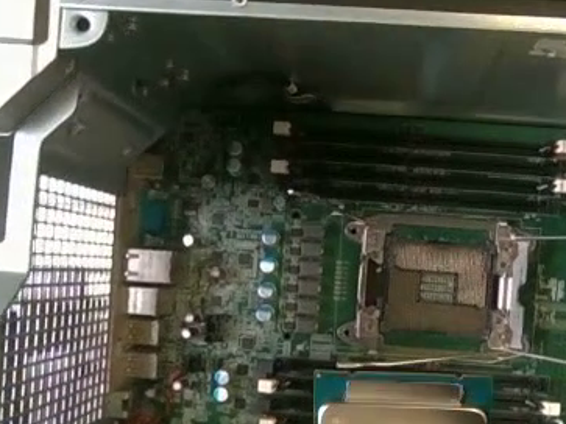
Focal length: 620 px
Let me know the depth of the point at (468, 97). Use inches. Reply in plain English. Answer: The depth is 11.5 inches.
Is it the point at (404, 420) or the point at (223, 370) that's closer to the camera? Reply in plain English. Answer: Pretty sure it's the point at (404, 420).
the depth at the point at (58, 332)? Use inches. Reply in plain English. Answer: 10.2 inches or so.
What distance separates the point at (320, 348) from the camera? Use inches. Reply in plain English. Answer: I'd estimate 13.1 inches.
